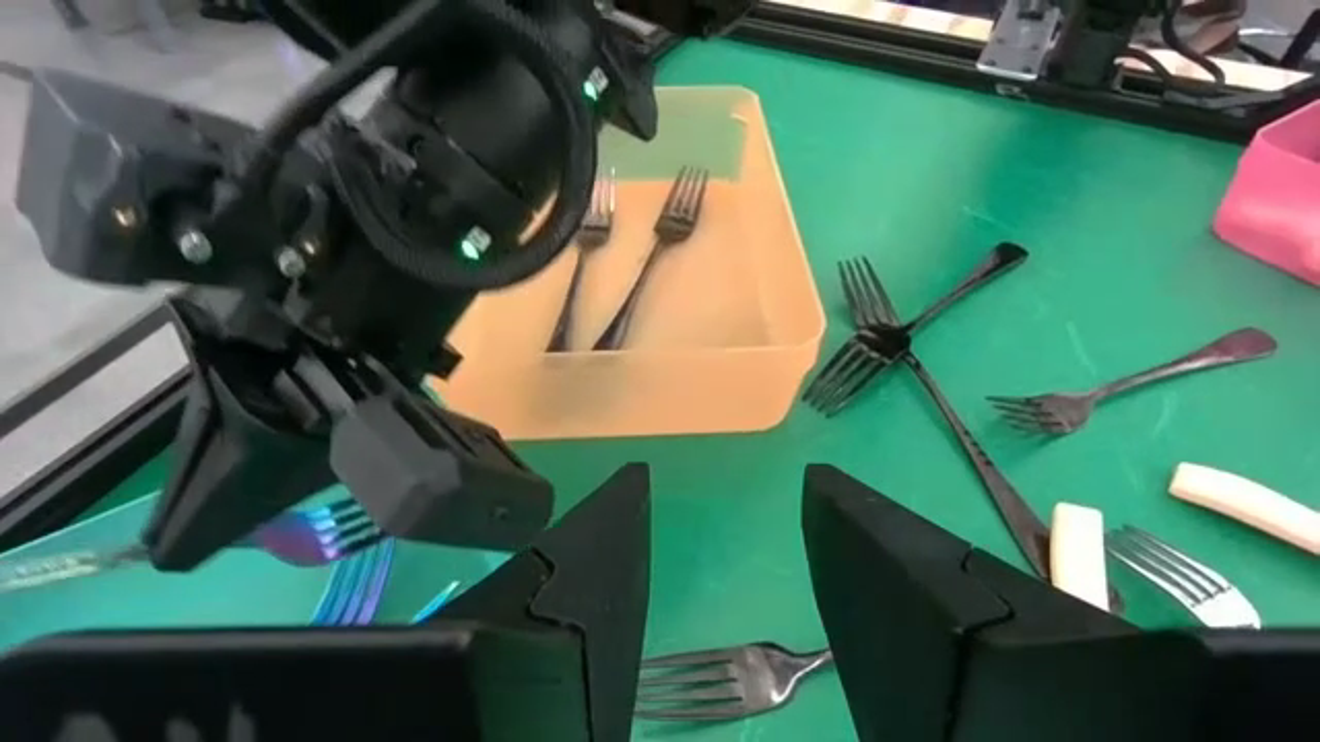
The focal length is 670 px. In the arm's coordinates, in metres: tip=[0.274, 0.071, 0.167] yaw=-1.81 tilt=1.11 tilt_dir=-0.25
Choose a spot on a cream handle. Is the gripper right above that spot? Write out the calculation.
Cream handle: at (1069, 567)
Where the gripper would land: below the picture
Gap right in the picture: about 0.157 m
Gap up in the picture: about 0.070 m
Picture right, in the arm's axes = (cos(yaw), sin(yaw)) = (cos(-1.81), sin(-1.81)) = (-0.237, -0.972)
Picture up, in the arm's axes = (-sin(yaw), cos(yaw)) = (0.972, -0.237)
Move = gap right * picture right + gap up * picture up = 0.157 * (-0.237, -0.972) + 0.070 * (0.972, -0.237) = (0.031, -0.169) m
Goal = tip + move = (0.274, 0.071) + (0.031, -0.169) = (0.305, -0.098) m
Distance to move = sqrt(0.031^2 + (-0.169)^2) = 0.172 m
Lined up (within 0.02 m)? 0.172 >= 0.02, so no
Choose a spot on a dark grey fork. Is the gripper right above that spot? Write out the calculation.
Dark grey fork: at (675, 225)
Where the gripper would land: below the picture
Gap right in the picture: about -0.004 m
Gap up in the picture: about 0.314 m
Picture right, in the arm's axes = (cos(yaw), sin(yaw)) = (cos(-1.81), sin(-1.81)) = (-0.237, -0.972)
Picture up, in the arm's axes = (-sin(yaw), cos(yaw)) = (0.972, -0.237)
Move = gap right * picture right + gap up * picture up = -0.004 * (-0.237, -0.972) + 0.314 * (0.972, -0.237) = (0.306, -0.071) m
Goal = tip + move = (0.274, 0.071) + (0.306, -0.071) = (0.580, 0.000) m
Distance to move = sqrt(0.306^2 + (-0.071)^2) = 0.314 m
Lined up (within 0.02 m)? 0.314 >= 0.02, so no
